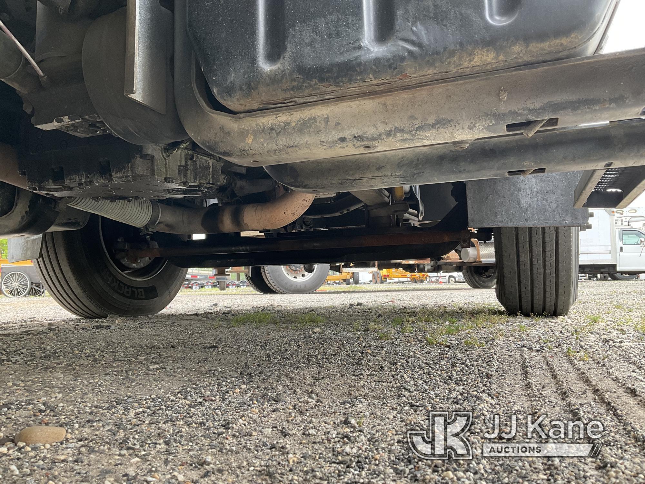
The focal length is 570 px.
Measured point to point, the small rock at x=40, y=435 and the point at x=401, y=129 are fifteen inches apart.
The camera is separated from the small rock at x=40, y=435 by nineteen inches.
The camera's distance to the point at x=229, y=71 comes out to nineteen inches.
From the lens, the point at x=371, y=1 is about eighteen inches away.
